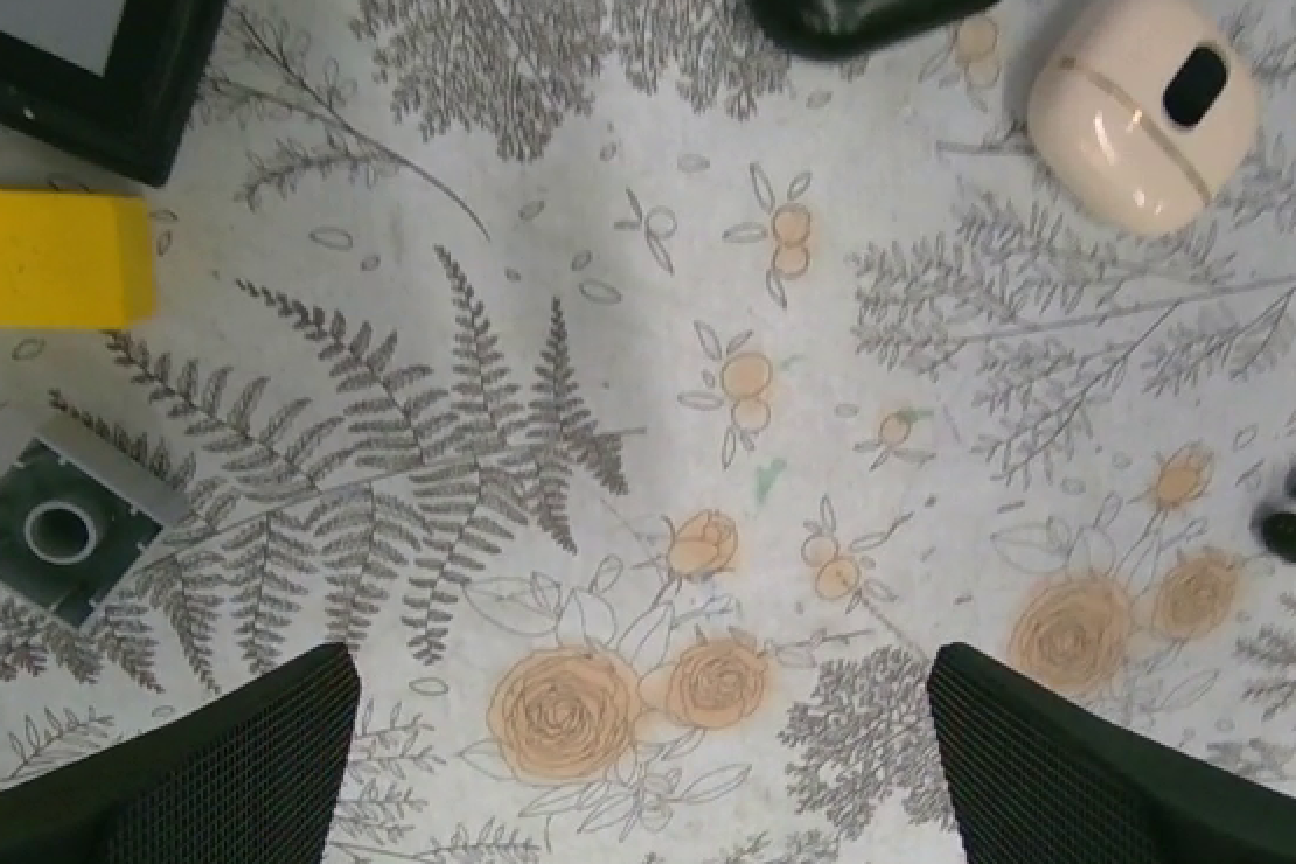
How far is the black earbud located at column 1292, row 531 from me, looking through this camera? I'd estimate 0.286 m.
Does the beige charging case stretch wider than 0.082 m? No.
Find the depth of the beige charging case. I'd estimate 0.222 m.
